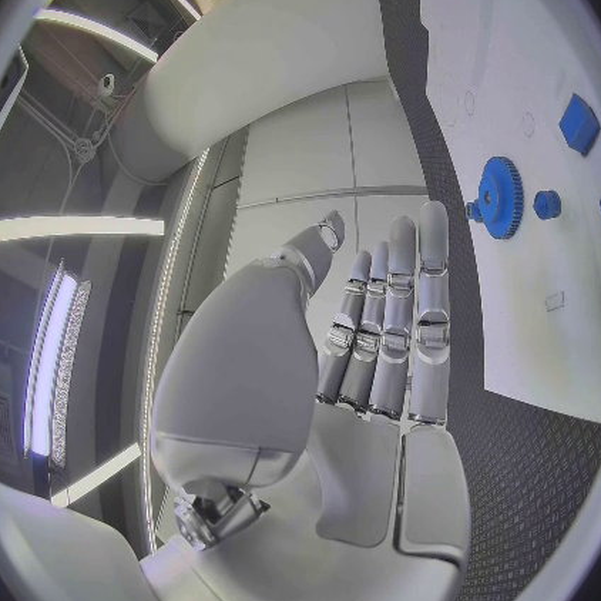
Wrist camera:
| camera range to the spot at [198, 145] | 47.0 inches |
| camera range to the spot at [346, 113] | 42.8 inches |
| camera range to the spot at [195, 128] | 41.8 inches |
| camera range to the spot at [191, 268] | 65.7 inches |
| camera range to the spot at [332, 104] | 44.9 inches |
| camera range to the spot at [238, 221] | 49.7 inches |
